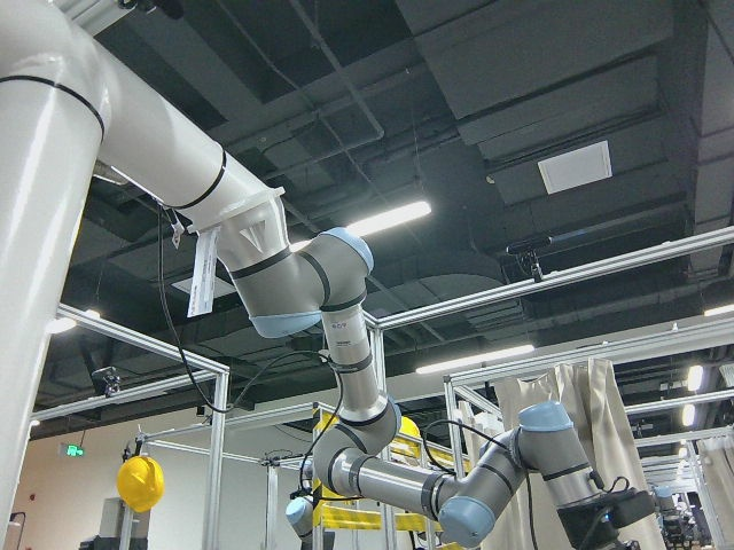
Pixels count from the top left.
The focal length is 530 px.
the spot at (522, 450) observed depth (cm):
82.9
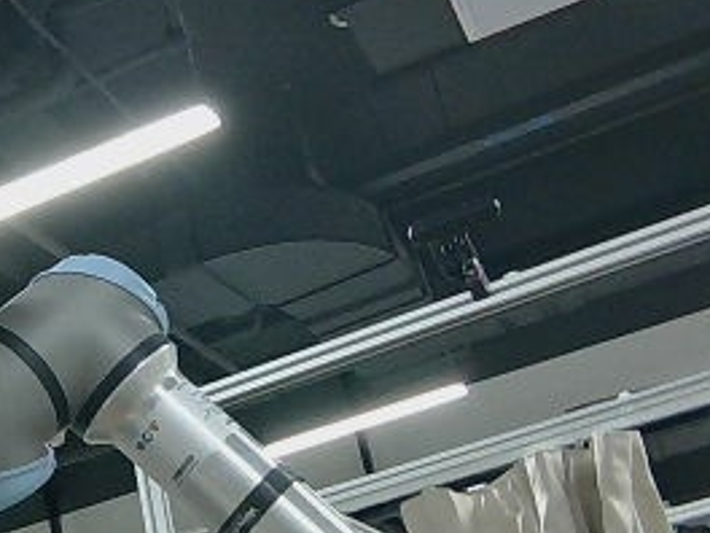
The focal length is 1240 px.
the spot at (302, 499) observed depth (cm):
102.7
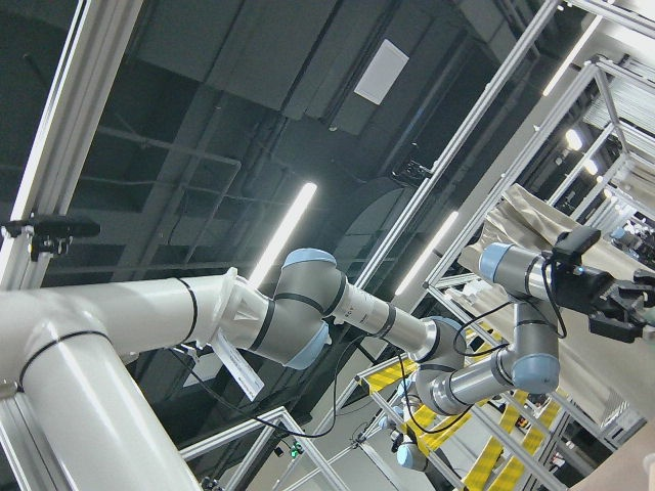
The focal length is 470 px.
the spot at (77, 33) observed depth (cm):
59.1
